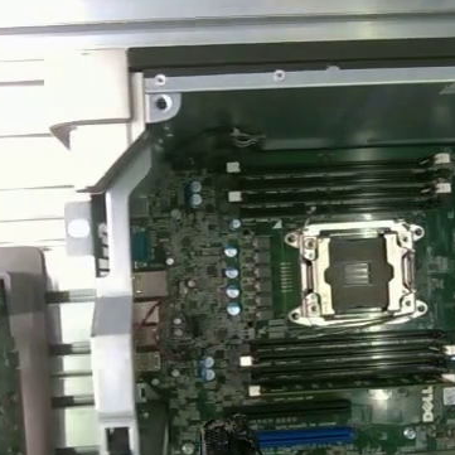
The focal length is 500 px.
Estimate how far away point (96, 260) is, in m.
0.224
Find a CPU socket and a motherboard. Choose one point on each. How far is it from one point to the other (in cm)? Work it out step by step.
CPU socket: pixel (358, 264), depth ≈ 35.9 cm
Motherboard: pixel (344, 300), depth ≈ 35.9 cm
Offset across the image ≈ 2.8 cm
Depth offset = 35.9 − 35.9 = 0.0 cm
Straight-line distance = √(offset across the image² + depth offset²) = √(2.8² + 0.0²) = 2.8 cm
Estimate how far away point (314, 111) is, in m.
0.255
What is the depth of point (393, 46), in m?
0.207
